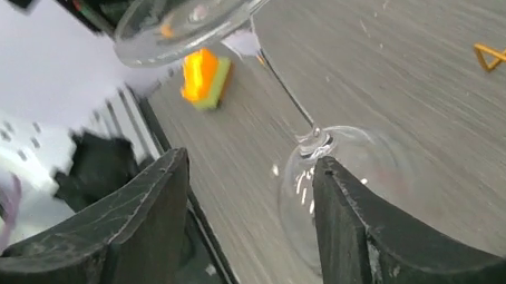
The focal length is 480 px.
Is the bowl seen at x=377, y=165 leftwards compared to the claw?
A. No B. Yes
A
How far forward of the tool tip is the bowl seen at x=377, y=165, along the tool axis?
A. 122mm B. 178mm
B
